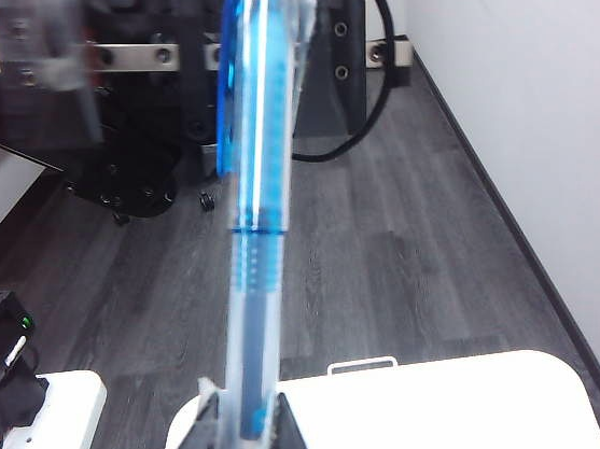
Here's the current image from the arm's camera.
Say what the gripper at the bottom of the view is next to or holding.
A pen is upright between the gripper's fingers.
Give me the range from the camera to the pen at column 253, row 313.
10.1cm
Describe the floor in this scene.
The floor is dark grey with a wood-plank look.
What depth does the camera see the point at column 420, row 66 at?
290.4cm
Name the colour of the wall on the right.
The wall on the right is white or very pale grey.
